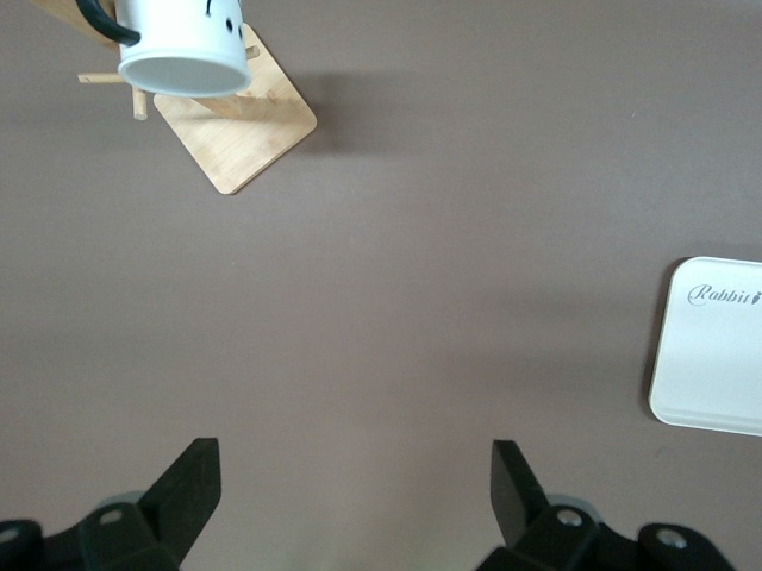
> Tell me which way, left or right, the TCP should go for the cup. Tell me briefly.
The answer is left.
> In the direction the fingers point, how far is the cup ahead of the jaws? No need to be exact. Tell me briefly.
14 cm along the approach axis.
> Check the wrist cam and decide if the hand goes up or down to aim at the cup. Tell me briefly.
I'd say up.
